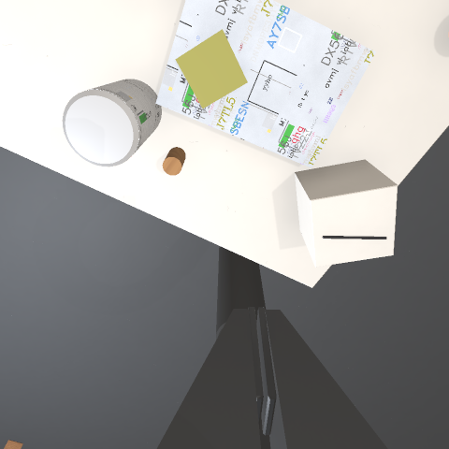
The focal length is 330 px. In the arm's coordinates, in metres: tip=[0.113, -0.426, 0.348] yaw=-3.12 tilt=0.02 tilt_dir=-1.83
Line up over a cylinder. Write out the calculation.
Cylinder: pixel (174, 161)
Going straight down, the gripper lands at: (234, 124)
Gap right in the image ~ -0.068 m
Gap up in the image ~ -0.039 m
Image right, in the arm's axes = (cos(yaw), sin(yaw)) = (cos(-3.12), sin(-3.12)) = (-1.000, -0.022)
Image up, in the arm's axes = (-sin(yaw), cos(yaw)) = (0.022, -1.000)
Move = gap right * image right + gap up * image up = -0.068 * (-1.000, -0.022) + (-0.039) * (0.022, -1.000) = (0.067, 0.040) m
Goal = tip + move = (0.113, -0.426) + (0.067, 0.040) = (0.180, -0.386) m
Length of the move = sqrt(0.067**2 + 0.040**2) = 0.078 m
Lined up to begin with (within 0.02 m)? 0.078 >= 0.02, so no
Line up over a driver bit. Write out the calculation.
Driver bit: pixel (354, 238)
Going straight down, the gripper lands at: (234, 124)
Gap right in the image ~ 0.136 m
Gap up in the image ~ -0.107 m
Image right, in the arm's axes = (cos(yaw), sin(yaw)) = (cos(-3.12), sin(-3.12)) = (-1.000, -0.022)
Image up, in the arm's axes = (-sin(yaw), cos(yaw)) = (0.022, -1.000)
Move = gap right * image right + gap up * image up = 0.136 * (-1.000, -0.022) + (-0.107) * (0.022, -1.000) = (-0.138, 0.104) m
Goal = tip + move = (0.113, -0.426) + (-0.138, 0.104) = (-0.025, -0.322) m
Length of the move = sqrt((-0.138)**2 + 0.104**2) = 0.173 m
Lined up to begin with (within 0.02 m)? 0.173 >= 0.02, so no
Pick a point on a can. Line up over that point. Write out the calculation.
Can: pixel (111, 121)
Going straight down, the gripper lands at: (234, 124)
Gap right in the image ~ -0.107 m
Gap up in the image ~ 0.020 m
Image right, in the arm's axes = (cos(yaw), sin(yaw)) = (cos(-3.12), sin(-3.12)) = (-1.000, -0.022)
Image up, in the arm's axes = (-sin(yaw), cos(yaw)) = (0.022, -1.000)
Move = gap right * image right + gap up * image up = -0.107 * (-1.000, -0.022) + 0.020 * (0.022, -1.000) = (0.107, -0.018) m
Goal = tip + move = (0.113, -0.426) + (0.107, -0.018) = (0.220, -0.444) m
Length of the move = sqrt(0.107**2 + (-0.018)**2) = 0.109 m
Lined up to begin with (within 0.02 m)? 0.109 >= 0.02, so no
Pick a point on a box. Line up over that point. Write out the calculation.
Box: pixel (346, 211)
Going straight down, the gripper lands at: (234, 124)
Gap right in the image ~ 0.121 m
Gap up in the image ~ -0.077 m
Image right, in the arm's axes = (cos(yaw), sin(yaw)) = (cos(-3.12), sin(-3.12)) = (-1.000, -0.022)
Image up, in the arm's axes = (-sin(yaw), cos(yaw)) = (0.022, -1.000)
Move = gap right * image right + gap up * image up = 0.121 * (-1.000, -0.022) + (-0.077) * (0.022, -1.000) = (-0.123, 0.074) m
Goal = tip + move = (0.113, -0.426) + (-0.123, 0.074) = (-0.010, -0.352) m
Length of the move = sqrt((-0.123)**2 + 0.074**2) = 0.144 m
Lined up to begin with (within 0.02 m)? 0.144 >= 0.02, so no
